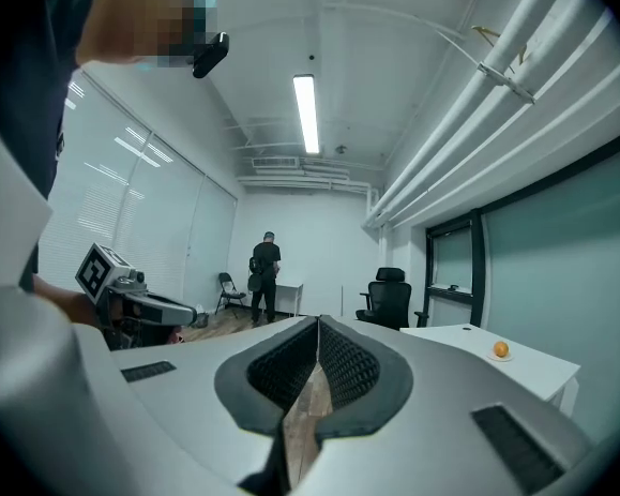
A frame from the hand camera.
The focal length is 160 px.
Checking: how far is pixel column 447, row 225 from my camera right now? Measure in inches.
65.9
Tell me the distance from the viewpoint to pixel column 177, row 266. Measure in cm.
197.2
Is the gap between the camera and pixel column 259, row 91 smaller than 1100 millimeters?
Nope
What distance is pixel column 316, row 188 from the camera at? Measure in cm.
323.8
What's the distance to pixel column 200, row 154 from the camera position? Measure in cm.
209.0
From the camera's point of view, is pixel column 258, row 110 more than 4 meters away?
Nope
